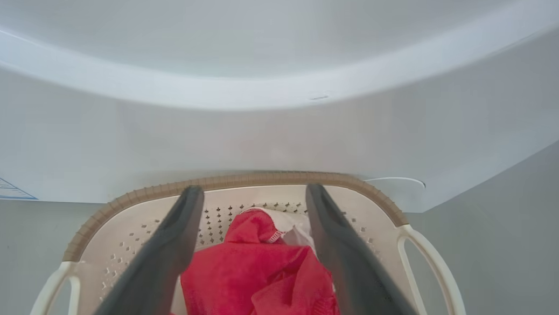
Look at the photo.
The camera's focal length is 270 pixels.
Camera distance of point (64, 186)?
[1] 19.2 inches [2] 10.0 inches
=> [2] 10.0 inches
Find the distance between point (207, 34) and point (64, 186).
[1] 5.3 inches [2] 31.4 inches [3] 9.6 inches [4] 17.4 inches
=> [3] 9.6 inches
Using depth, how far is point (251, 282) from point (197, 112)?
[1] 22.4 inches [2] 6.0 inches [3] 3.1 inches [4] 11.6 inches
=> [2] 6.0 inches
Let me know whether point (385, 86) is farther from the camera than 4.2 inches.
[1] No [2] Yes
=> [2] Yes
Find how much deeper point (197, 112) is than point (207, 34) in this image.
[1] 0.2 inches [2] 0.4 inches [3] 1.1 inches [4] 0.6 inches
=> [3] 1.1 inches
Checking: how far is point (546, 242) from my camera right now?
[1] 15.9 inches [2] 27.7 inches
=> [1] 15.9 inches
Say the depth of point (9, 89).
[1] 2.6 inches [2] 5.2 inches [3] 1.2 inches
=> [2] 5.2 inches
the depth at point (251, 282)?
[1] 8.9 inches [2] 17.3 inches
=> [1] 8.9 inches
